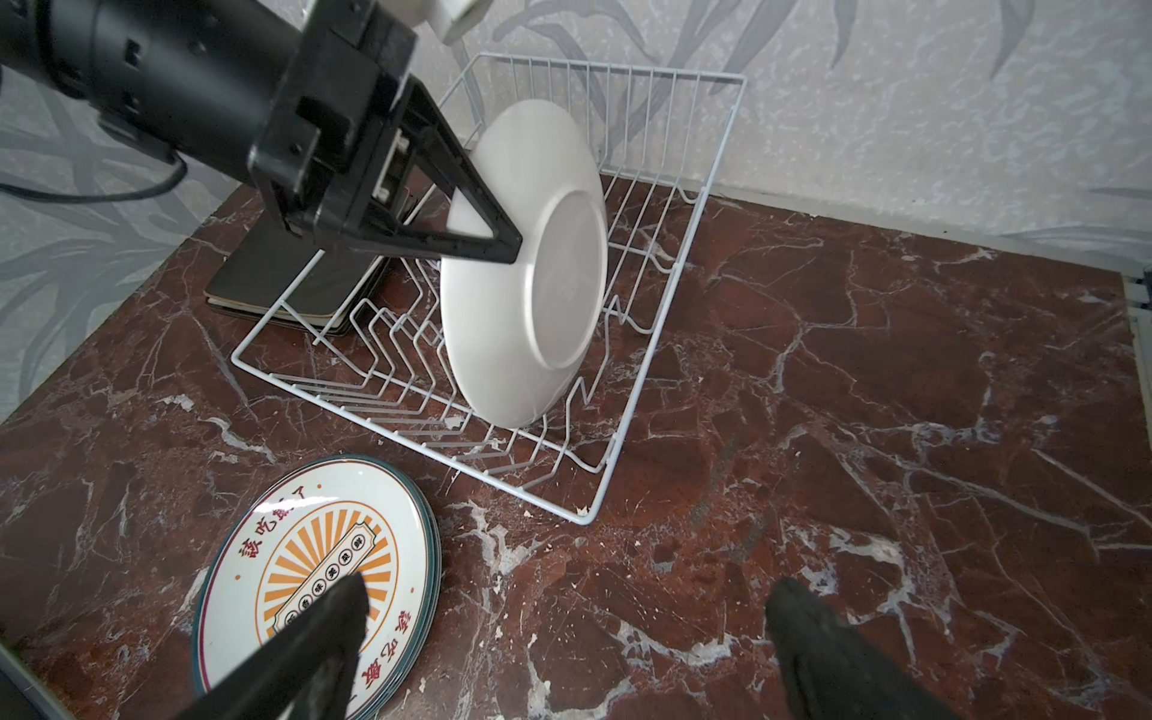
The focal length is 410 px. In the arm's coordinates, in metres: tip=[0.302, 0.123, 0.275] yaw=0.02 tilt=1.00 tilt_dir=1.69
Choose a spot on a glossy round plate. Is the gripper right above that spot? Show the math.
Glossy round plate: pixel (530, 267)
Spot straight below the gripper: (606, 608)
Offset right in the image: about -0.024 m
Offset up in the image: about 0.152 m
Image right, in the arm's axes = (cos(yaw), sin(yaw)) = (cos(0.02), sin(0.02)) = (1.000, 0.020)
Image up, in the arm's axes = (-sin(yaw), cos(yaw)) = (-0.020, 1.000)
Move = offset right * image right + offset up * image up = -0.024 * (1.000, 0.020) + 0.152 * (-0.020, 1.000) = (-0.027, 0.152) m
New position = tip + move = (0.302, 0.123) + (-0.027, 0.152) = (0.275, 0.275) m
Length of the move = sqrt((-0.027)^2 + 0.152^2) = 0.154 m
Lined up (within 0.02 m)? 0.154 >= 0.02, so no
